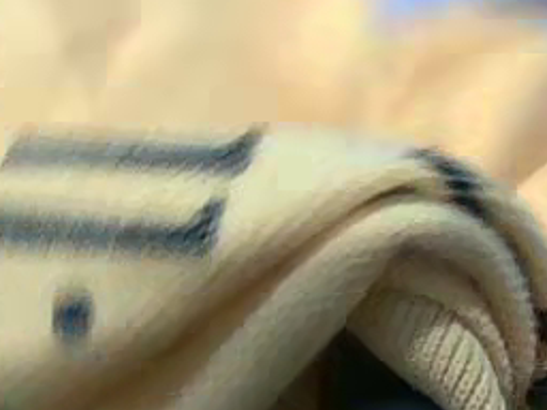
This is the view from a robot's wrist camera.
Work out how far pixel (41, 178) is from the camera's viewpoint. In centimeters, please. 8.4 cm or so.
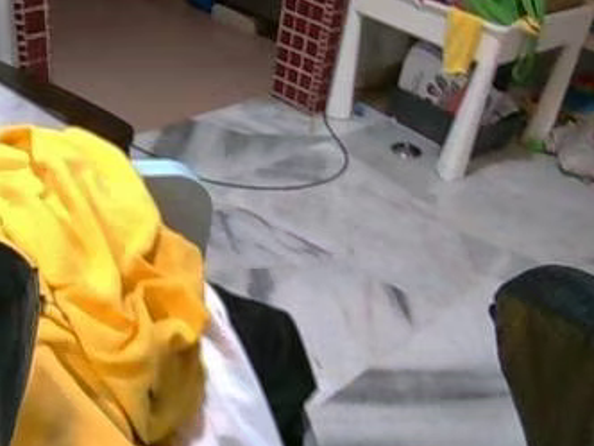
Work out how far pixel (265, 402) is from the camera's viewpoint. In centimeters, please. 40.3 cm or so.
